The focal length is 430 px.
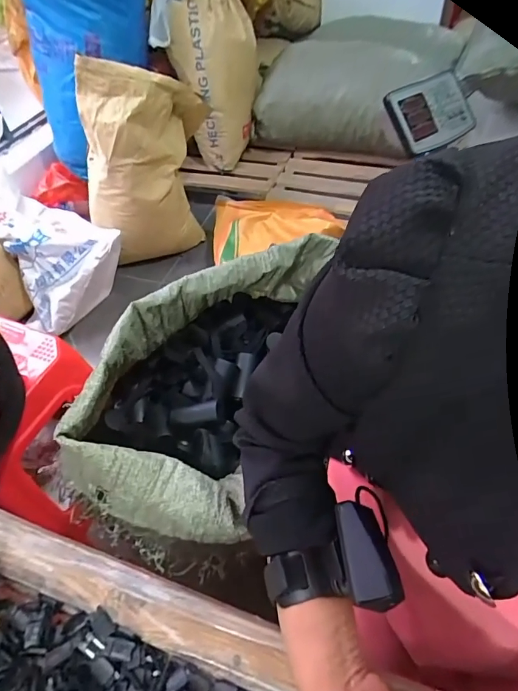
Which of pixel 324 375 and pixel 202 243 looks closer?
pixel 324 375

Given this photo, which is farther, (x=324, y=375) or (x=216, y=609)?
(x=216, y=609)

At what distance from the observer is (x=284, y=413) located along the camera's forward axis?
0.315m

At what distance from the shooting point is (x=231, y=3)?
161.1cm

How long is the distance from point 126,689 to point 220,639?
0.075 m

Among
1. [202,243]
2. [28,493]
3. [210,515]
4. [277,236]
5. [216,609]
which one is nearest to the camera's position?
[216,609]

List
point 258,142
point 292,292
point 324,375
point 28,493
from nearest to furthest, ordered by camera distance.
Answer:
point 324,375
point 292,292
point 28,493
point 258,142

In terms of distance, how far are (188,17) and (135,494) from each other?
5.751 feet

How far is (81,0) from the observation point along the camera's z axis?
1.386 metres

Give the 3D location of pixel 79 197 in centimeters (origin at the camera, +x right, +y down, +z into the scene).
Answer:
(-80.0, -66.2, 192.0)

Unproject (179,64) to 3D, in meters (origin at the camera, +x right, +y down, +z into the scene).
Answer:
(-0.307, -1.088, 1.662)

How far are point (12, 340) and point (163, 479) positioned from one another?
0.595m

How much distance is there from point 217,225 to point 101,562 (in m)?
1.380

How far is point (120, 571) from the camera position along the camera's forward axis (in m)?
0.370

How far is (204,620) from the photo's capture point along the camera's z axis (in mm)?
343

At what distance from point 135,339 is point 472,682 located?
48.2 cm

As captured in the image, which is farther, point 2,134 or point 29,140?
point 29,140

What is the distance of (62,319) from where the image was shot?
4.661ft

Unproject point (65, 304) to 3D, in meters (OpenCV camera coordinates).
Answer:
(-0.628, -0.133, 1.393)

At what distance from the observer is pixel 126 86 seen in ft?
4.194

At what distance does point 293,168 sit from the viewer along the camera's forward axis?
71.62 inches

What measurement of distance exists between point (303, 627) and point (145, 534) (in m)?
0.204

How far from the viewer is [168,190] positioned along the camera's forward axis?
1519mm
